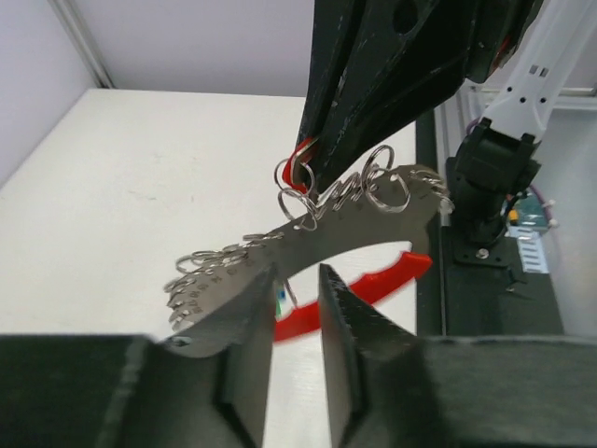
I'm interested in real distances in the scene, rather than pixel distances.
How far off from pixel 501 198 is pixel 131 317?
497mm

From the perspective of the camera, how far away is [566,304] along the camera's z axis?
1.430 ft

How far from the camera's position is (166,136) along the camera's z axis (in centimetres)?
68.4

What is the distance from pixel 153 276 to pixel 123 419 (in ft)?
1.64

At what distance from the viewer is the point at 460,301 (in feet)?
1.46

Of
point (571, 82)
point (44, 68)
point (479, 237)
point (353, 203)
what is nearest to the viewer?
point (353, 203)

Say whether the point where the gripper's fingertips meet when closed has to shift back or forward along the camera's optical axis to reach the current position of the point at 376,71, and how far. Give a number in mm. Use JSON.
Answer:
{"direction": "back", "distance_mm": 29}

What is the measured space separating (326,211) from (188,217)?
17.24 inches

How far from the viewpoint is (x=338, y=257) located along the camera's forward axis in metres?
0.50

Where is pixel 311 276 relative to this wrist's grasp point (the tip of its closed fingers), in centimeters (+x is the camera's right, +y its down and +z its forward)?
(1.5, 4.5, 33.4)

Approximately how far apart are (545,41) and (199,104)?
59.6cm

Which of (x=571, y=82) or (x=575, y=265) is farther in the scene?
(x=571, y=82)

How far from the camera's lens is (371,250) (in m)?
0.50

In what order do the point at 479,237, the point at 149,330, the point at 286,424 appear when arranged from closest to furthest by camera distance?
1. the point at 286,424
2. the point at 149,330
3. the point at 479,237

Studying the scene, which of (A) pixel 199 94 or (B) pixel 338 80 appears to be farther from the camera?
(A) pixel 199 94

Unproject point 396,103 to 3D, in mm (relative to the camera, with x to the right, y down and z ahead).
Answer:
(39, -51, 148)

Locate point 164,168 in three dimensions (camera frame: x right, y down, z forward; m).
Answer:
(-0.236, -0.106, 0.632)

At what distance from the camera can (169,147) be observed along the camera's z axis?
26.23 inches

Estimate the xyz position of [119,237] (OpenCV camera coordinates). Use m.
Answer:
(-0.271, 0.012, 0.546)

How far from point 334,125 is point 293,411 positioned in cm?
34.1

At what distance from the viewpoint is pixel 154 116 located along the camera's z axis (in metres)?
0.73

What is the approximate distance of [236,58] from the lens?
74.9 centimetres

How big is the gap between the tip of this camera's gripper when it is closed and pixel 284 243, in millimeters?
23

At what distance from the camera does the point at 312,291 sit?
471mm

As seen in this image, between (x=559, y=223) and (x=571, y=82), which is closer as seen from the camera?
(x=559, y=223)

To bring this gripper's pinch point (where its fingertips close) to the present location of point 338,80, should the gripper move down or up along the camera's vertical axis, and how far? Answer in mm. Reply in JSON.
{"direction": "up", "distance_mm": 72}

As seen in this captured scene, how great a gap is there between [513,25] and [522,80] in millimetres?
308
